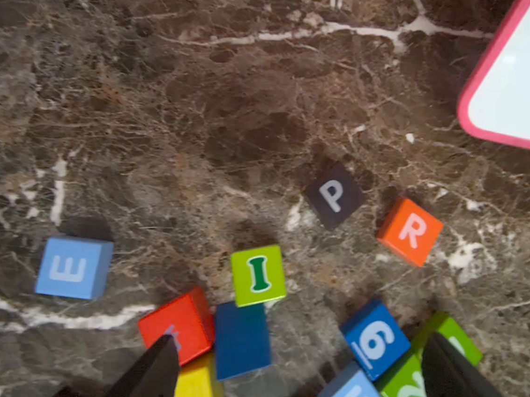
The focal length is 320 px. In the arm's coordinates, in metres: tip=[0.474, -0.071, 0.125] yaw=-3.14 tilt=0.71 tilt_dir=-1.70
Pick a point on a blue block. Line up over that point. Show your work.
Blue block: at (73, 272)
Where the gripper would land: (279, 300)
Offset right in the image ≈ -0.117 m
Offset up in the image ≈ 0.017 m
Image right, in the arm's axes = (cos(yaw), sin(yaw)) = (cos(-3.14), sin(-3.14)) = (-1.000, -0.002)
Image up, in the arm's axes = (-sin(yaw), cos(yaw)) = (0.002, -1.000)
Move = offset right * image right + offset up * image up = -0.117 * (-1.000, -0.002) + 0.017 * (0.002, -1.000) = (0.117, -0.017) m
Goal = tip + move = (0.474, -0.071) + (0.117, -0.017) = (0.591, -0.088) m
Distance to move = sqrt(0.117^2 + (-0.017)^2) = 0.118 m
Lined up to begin with (within 0.02 m)? 0.118 >= 0.02, so no
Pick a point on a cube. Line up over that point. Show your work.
Cube: at (376, 339)
Where the gripper would land: (279, 300)
Offset right in the image ≈ 0.056 m
Offset up in the image ≈ -0.019 m
Image right, in the arm's axes = (cos(yaw), sin(yaw)) = (cos(-3.14), sin(-3.14)) = (-1.000, -0.002)
Image up, in the arm's axes = (-sin(yaw), cos(yaw)) = (0.002, -1.000)
Move = offset right * image right + offset up * image up = 0.056 * (-1.000, -0.002) + (-0.019) * (0.002, -1.000) = (-0.056, 0.019) m
Goal = tip + move = (0.474, -0.071) + (-0.056, 0.019) = (0.418, -0.052) m
Distance to move = sqrt((-0.056)^2 + 0.019^2) = 0.059 m
Lined up to begin with (within 0.02 m)? 0.059 >= 0.02, so no
